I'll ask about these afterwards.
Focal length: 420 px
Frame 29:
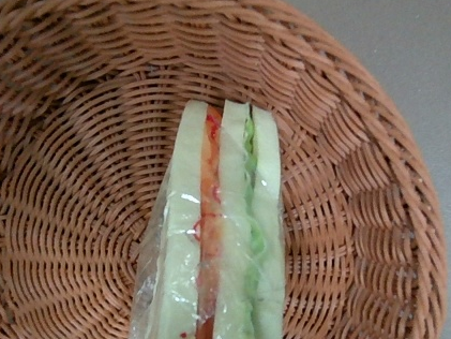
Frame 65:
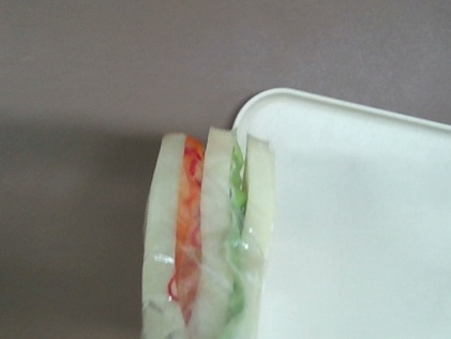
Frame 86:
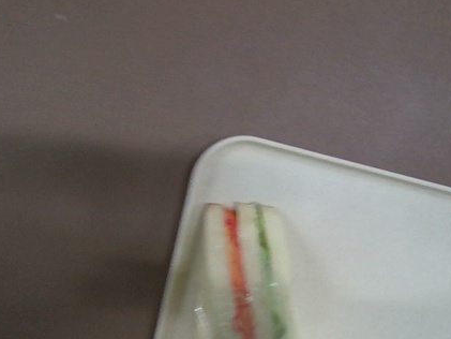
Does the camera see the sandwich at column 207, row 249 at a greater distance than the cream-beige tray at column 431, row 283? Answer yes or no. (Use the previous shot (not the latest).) no
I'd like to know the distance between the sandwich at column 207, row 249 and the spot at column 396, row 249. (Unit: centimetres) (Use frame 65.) 22.6 centimetres
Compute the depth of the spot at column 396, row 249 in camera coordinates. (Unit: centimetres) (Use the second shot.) 31.2 centimetres
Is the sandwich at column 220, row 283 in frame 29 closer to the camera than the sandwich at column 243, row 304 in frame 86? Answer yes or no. yes
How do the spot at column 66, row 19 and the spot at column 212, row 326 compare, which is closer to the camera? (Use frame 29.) the spot at column 212, row 326
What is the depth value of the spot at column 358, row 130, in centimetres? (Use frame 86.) 27.8 centimetres
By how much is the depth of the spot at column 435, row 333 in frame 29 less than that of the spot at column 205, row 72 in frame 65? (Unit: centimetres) 10.8 centimetres
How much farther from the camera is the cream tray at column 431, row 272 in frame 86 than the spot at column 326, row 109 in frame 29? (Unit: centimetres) 7.6 centimetres
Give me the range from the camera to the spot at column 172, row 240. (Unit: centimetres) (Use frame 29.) 16.8 centimetres
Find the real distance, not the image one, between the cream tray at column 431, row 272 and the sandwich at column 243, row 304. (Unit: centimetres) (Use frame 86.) 14.5 centimetres
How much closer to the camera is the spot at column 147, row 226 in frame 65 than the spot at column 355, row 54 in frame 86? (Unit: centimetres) 12.9 centimetres
